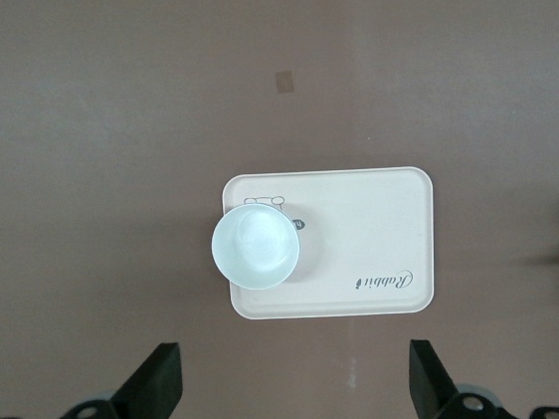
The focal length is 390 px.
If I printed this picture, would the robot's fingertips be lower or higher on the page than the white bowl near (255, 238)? lower
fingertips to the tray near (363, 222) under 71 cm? yep
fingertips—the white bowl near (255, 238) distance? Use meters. 0.407 m
